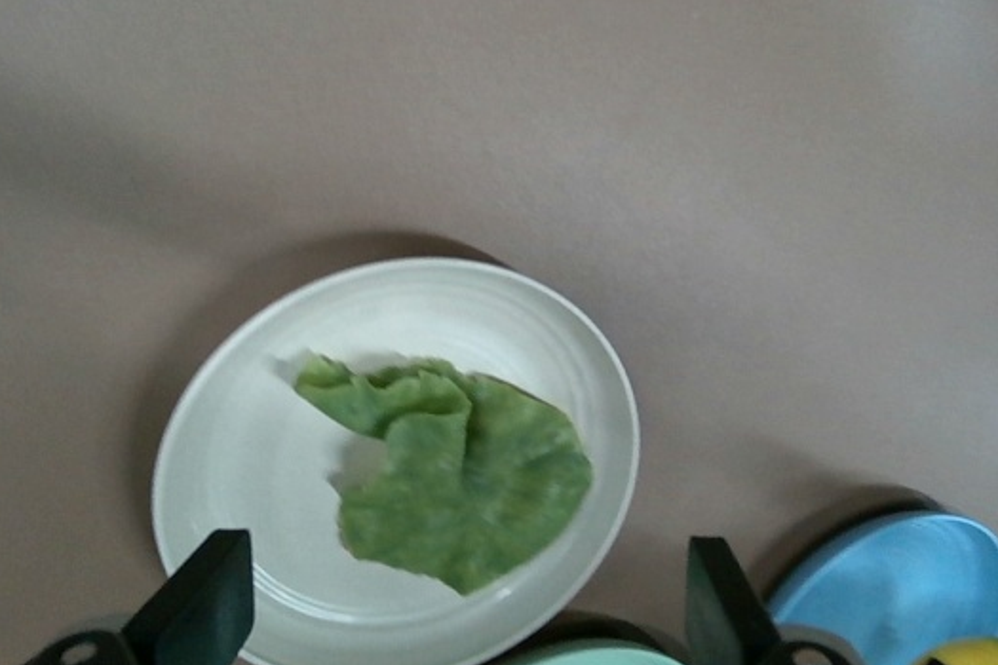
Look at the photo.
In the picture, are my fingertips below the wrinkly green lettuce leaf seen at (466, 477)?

yes

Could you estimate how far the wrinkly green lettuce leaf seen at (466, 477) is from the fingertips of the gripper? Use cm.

15

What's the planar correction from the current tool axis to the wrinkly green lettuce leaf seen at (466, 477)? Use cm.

left: 1, then down: 3

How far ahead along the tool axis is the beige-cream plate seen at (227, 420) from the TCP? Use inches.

4

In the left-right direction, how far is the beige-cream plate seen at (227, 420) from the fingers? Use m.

left: 0.10

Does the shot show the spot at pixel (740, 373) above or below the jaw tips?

above

